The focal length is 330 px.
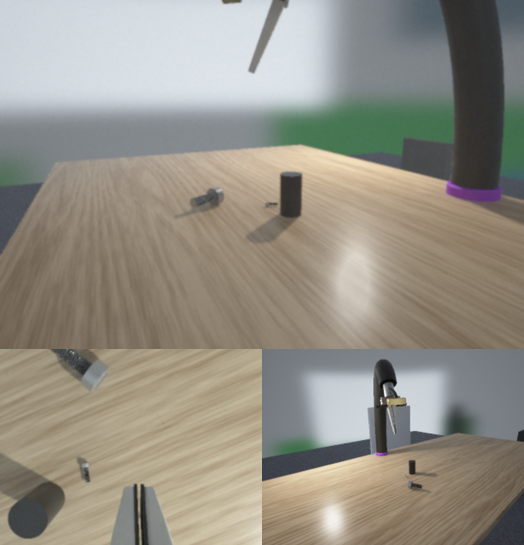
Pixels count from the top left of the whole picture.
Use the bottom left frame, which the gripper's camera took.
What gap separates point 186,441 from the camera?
338 millimetres

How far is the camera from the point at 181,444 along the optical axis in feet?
1.111

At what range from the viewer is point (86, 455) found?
1.124 feet

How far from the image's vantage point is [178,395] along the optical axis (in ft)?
1.091

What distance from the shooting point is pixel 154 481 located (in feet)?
1.128
